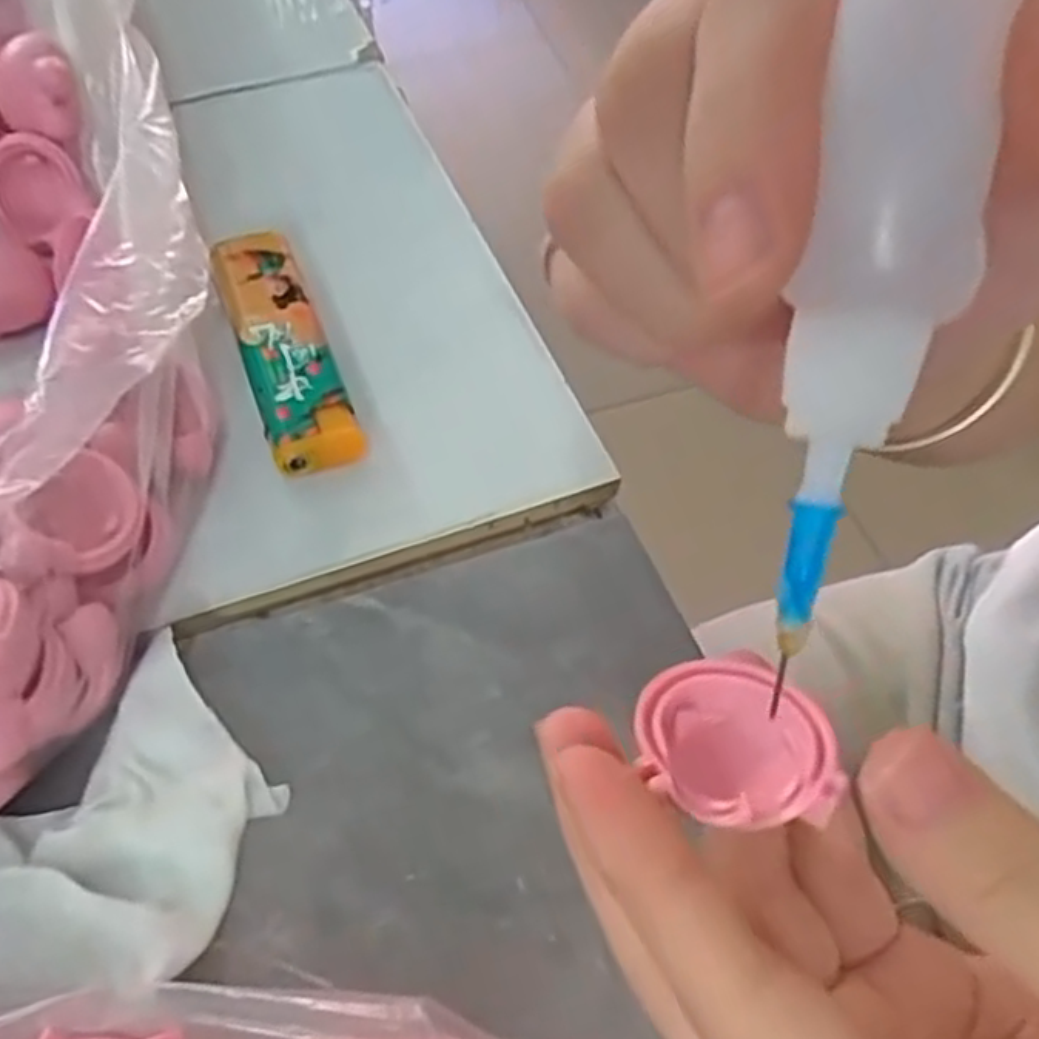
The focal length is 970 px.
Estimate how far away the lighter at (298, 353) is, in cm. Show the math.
Edge pixels: (248, 234), (326, 470)
Actual span ≈ 6.7 cm
Apparent span = sqrt((326 - 248)^2 + (470 - 234)^2) = 249 px
Distance from the camera = focal length * actual span / apparent span = 970 * 6.7 / 249 = 26.1 cm
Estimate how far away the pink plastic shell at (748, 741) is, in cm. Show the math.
Edge pixels: (636, 742), (838, 744)
Actual span ≈ 3.2 cm
Apparent span = sqrt((838 - 636)^2 + (744 - 742)^2) = 202 px
Distance from the camera = focal length * actual span / apparent span = 970 * 3.2 / 202 = 15.4 cm
